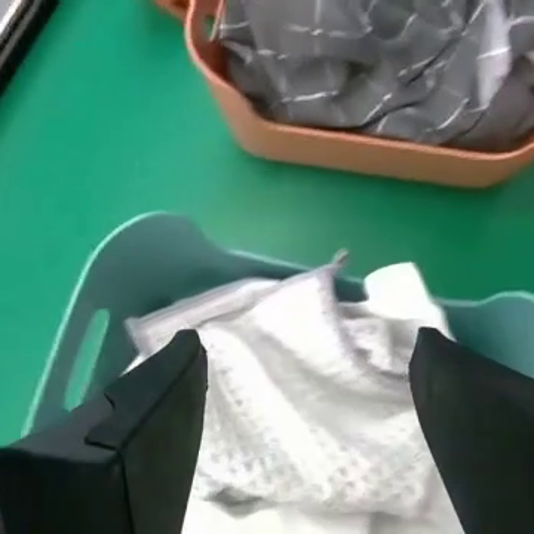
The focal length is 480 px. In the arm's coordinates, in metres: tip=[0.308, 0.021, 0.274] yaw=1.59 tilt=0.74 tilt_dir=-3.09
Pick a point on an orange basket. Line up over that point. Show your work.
Orange basket: pixel (344, 150)
Spot straight below the gripper: (292, 417)
Offset right in the image ≈ 0.044 m
Offset up in the image ≈ 0.193 m
Image right, in the arm's axes = (cos(yaw), sin(yaw)) = (cos(1.59), sin(1.59)) = (-0.019, 1.000)
Image up, in the arm's axes = (-sin(yaw), cos(yaw)) = (-1.000, -0.019)
Move = offset right * image right + offset up * image up = 0.044 * (-0.019, 1.000) + 0.193 * (-1.000, -0.019) = (-0.194, 0.040) m
New position = tip + move = (0.308, 0.021) + (-0.194, 0.040) = (0.114, 0.061) m
Length of the move = sqrt((-0.194)^2 + 0.040^2) = 0.198 m
Lined up already (within 0.02 m)? 0.198 >= 0.02, so no
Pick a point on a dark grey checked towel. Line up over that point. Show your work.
Dark grey checked towel: pixel (427, 71)
Spot straight below the gripper: (292, 417)
Offset right in the image ≈ 0.098 m
Offset up in the image ≈ 0.229 m
Image right, in the arm's axes = (cos(yaw), sin(yaw)) = (cos(1.59), sin(1.59)) = (-0.019, 1.000)
Image up, in the arm's axes = (-sin(yaw), cos(yaw)) = (-1.000, -0.019)
Move = offset right * image right + offset up * image up = 0.098 * (-0.019, 1.000) + 0.229 * (-1.000, -0.019) = (-0.231, 0.094) m
New position = tip + move = (0.308, 0.021) + (-0.231, 0.094) = (0.077, 0.115) m
Length of the move = sqrt((-0.231)^2 + 0.094^2) = 0.249 m
Lined up already (within 0.02 m)? 0.249 >= 0.02, so no
